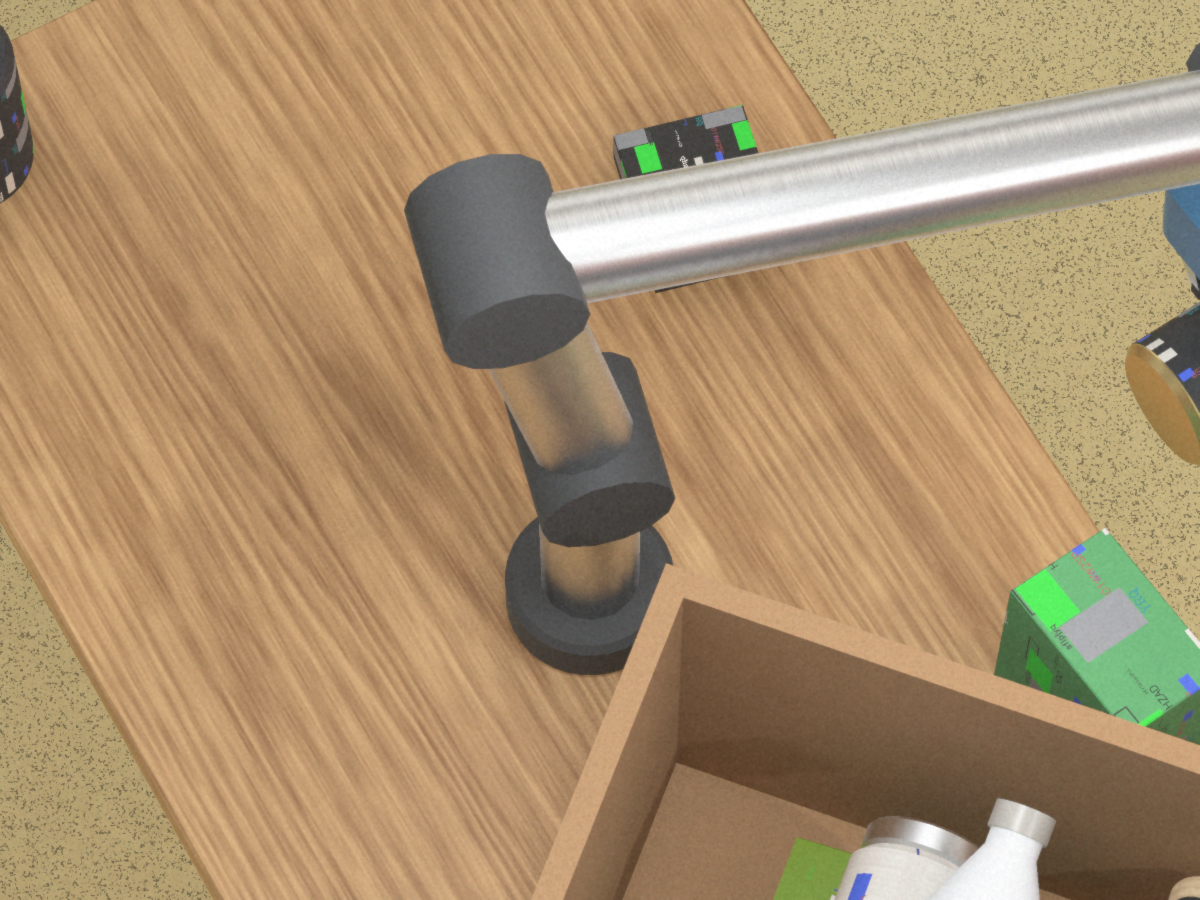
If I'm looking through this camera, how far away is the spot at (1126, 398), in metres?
3.34 metres
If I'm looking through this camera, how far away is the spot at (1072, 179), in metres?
2.24 metres
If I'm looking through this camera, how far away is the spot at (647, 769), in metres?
2.43 metres
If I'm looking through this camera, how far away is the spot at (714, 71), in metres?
2.72 metres
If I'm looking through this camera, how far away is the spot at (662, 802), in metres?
2.53 metres
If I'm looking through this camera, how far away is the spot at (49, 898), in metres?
3.18 metres
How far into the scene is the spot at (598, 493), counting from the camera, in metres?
2.37 metres
